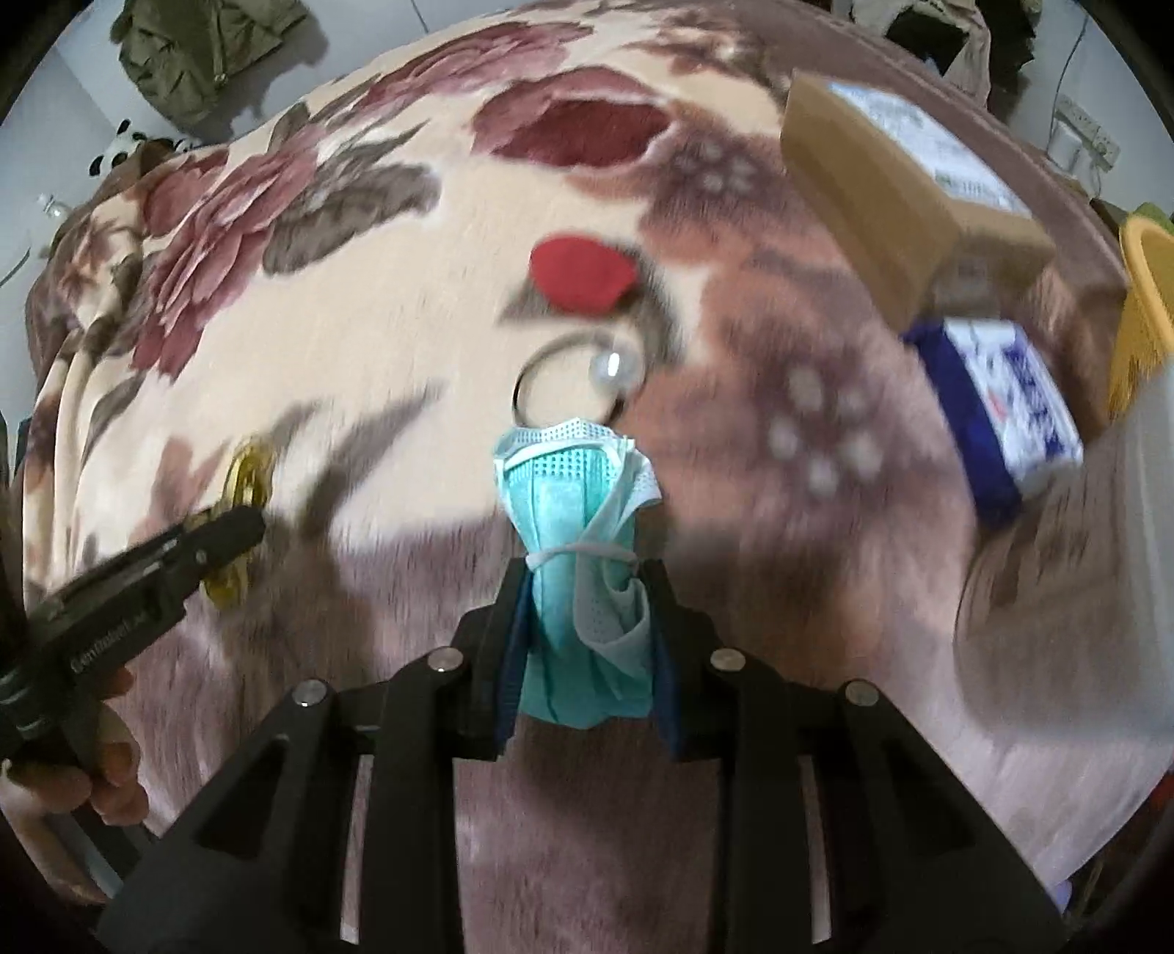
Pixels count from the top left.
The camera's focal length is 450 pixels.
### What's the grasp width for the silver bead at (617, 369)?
0.9 inches

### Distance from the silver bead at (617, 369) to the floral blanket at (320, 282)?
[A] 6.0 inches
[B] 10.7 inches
B

